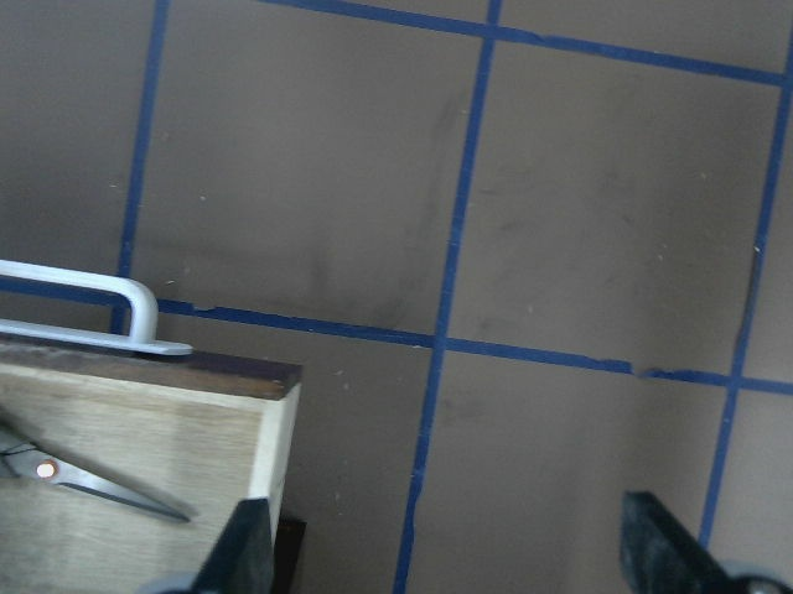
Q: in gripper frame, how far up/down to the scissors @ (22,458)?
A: You'd move 5 cm down.
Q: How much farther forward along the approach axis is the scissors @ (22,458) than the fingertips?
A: Roughly 15 cm ahead of the tips.
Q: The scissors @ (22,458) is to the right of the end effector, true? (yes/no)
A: no
